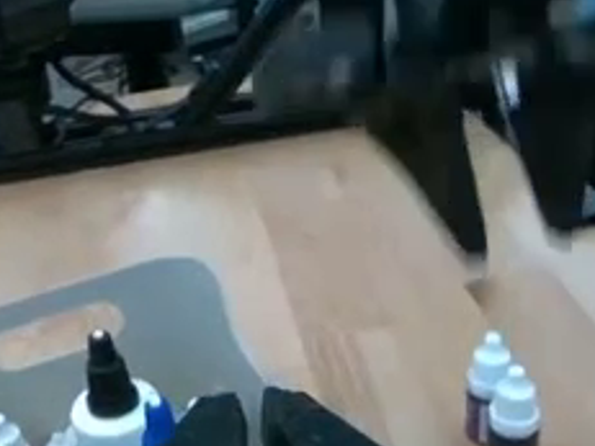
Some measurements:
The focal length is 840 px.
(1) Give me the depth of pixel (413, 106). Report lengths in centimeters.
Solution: 34.0 cm.
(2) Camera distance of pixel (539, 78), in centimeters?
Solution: 36.2 cm.
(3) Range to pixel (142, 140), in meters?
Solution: 0.697 m.
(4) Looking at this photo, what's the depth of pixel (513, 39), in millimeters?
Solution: 343 mm.
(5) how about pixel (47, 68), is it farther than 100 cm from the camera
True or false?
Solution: False.
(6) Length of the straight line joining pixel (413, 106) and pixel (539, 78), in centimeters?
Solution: 5.9 cm.
